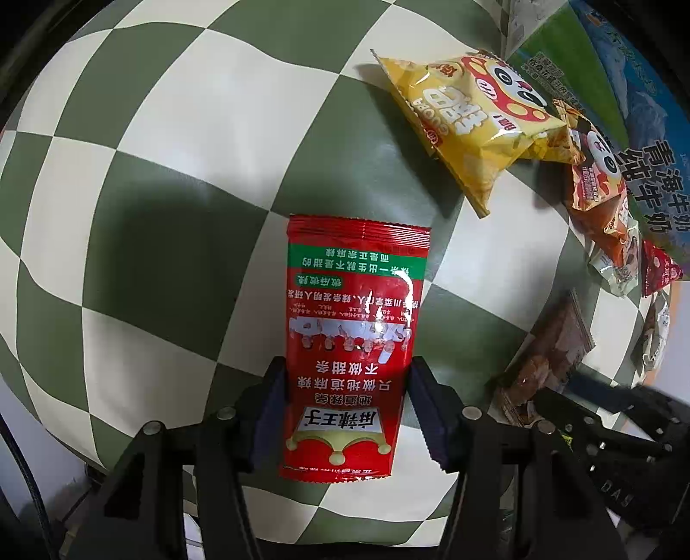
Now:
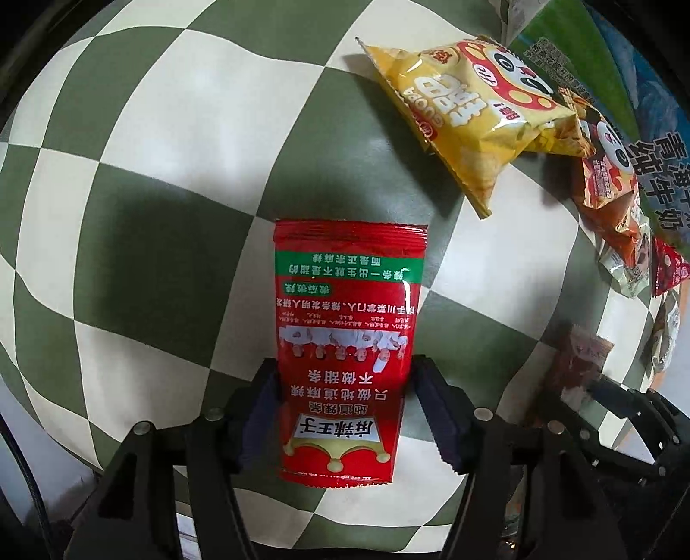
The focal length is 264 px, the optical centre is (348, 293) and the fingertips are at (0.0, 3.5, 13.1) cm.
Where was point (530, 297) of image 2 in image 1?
[523, 293]
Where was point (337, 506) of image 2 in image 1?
[340, 499]
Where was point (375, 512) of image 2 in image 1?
[377, 505]
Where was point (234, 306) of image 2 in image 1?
[245, 299]
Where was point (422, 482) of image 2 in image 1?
[422, 474]
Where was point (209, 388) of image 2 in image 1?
[215, 382]
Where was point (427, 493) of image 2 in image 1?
[427, 485]
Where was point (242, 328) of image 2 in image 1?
[252, 320]
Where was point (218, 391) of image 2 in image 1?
[225, 386]
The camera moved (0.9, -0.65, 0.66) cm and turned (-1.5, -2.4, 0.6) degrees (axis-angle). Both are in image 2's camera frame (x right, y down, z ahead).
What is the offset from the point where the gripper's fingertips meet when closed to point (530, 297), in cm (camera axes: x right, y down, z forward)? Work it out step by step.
Same point in image 1: (523, 293)
Lens distortion: too large to triangulate
Depth by eye ≈ 11.2 cm
Right of the camera ≈ 9.3 cm
Down from the camera ≈ 0.2 cm
From the fingertips = (right, down, depth) - fingertips = (9.3, 0.2, 11.2) - (0.0, 3.5, 13.1) = (9.3, -3.3, -1.9) cm
Between the fingers? no
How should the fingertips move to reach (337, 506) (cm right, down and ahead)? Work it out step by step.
Same point in image 1: (340, 499)
Lens distortion: too large to triangulate
Depth by eye ≈ 12.4 cm
Right of the camera ≈ -0.7 cm
Down from the camera ≈ 13.2 cm
From the fingertips = (right, down, depth) - fingertips = (-0.7, 13.2, 12.4) - (0.0, 3.5, 13.1) = (-0.7, 9.7, -0.7) cm
Between the fingers? no
